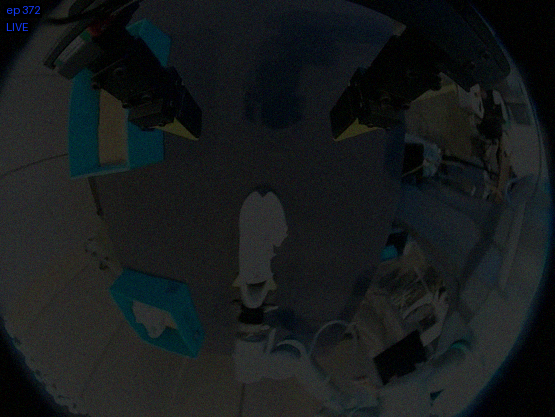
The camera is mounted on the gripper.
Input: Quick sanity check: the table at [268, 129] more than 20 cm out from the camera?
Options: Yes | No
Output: Yes
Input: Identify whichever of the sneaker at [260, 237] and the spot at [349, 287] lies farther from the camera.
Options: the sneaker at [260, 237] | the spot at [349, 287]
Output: the spot at [349, 287]
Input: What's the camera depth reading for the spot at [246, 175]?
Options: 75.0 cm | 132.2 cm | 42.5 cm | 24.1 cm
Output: 42.5 cm
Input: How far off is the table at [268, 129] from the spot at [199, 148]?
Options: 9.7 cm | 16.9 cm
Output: 16.9 cm
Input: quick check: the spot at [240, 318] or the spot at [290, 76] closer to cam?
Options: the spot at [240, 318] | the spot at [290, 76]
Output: the spot at [290, 76]
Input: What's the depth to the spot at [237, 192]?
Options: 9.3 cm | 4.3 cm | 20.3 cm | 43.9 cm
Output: 43.9 cm
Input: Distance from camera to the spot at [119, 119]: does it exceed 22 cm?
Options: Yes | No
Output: Yes
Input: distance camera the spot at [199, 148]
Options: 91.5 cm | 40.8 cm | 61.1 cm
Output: 40.8 cm
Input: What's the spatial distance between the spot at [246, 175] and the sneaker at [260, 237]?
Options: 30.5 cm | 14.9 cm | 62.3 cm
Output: 14.9 cm
